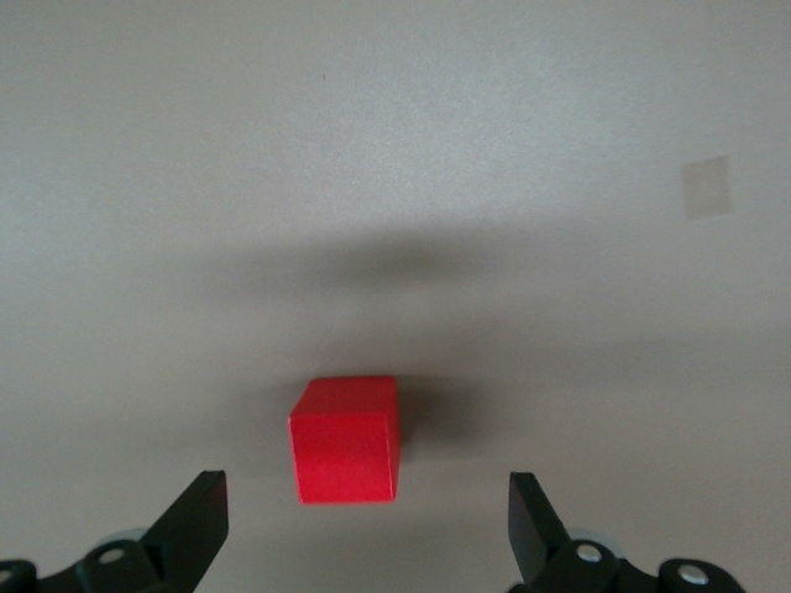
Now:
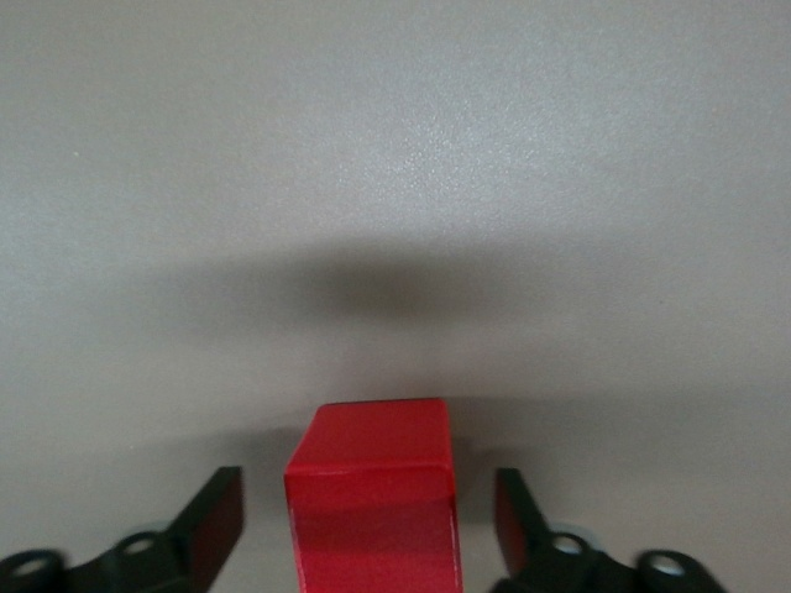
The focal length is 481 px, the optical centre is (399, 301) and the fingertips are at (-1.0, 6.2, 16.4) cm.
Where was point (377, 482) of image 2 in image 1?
[346, 424]
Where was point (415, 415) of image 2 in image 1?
[375, 385]
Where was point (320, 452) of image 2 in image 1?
[312, 405]
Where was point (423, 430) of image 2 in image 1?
[378, 394]
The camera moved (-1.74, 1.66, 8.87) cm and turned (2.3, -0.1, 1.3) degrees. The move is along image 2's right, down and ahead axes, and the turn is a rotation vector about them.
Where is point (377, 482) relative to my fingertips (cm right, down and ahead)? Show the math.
Match in image 1: (346, 424)
Lens distortion: small
With the camera's turn undone = (346, 424) rotated by (-2.3, 0.1, -1.3) degrees = (349, 446)
Parallax in y = 446 − 482 = -36 px
Pixels from centre = 446 − 301 = 145 px
Depth = (focal length × move down − pixels from centre × move ahead) ÷ parallax = (481 × 1.66 − 145 × 8.87) ÷ (-36) = (798.46 − 1286.15) ÷ (-36) = -487.69 ÷ (-36) = 13.5 cm
Right of the camera = (x − centre x) × depth ÷ focal length = (377 − 399) × 13.5 ÷ 481 = -0.6 cm
Down from the camera = (y − centre y) × depth ÷ focal length = (482 − 301) × 13.5 ÷ 481 = 5.1 cm
From the fingertips = (right, down, depth) − fingertips = (-0.6, 5.1, 13.5) − (-1.0, 6.2, 16.4) = (0.4, -1.1, -2.9) cm
Between the fingers? maybe
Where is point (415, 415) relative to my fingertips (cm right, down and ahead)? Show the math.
Match in image 1: (375, 385)
Lens distortion: small
With the camera's turn undone = (375, 385) rotated by (-2.3, 0.1, -1.3) degrees = (378, 406)
Parallax in x = 378 − 415 = -37 px
Pixels from centre = 378 − 399 = -21 px
Depth = (focal length × move right − pixels from centre × move ahead) ÷ parallax = (481 × (-1.74) − (-21) × 8.87) ÷ (-37) = (-836.94 − (-186.27)) ÷ (-37) = -650.67 ÷ (-37) = 17.6 cm
Right of the camera = (x − centre x) × depth ÷ focal length = (415 − 399) × 17.6 ÷ 481 = 0.6 cm
Down from the camera = (y − centre y) × depth ÷ focal length = (415 − 301) × 17.6 ÷ 481 = 4.2 cm
From the fingertips = (right, down, depth) − fingertips = (0.6, 4.2, 17.6) − (-1.0, 6.2, 16.4) = (1.6, -2.0, 1.2) cm
Between the fingers? no
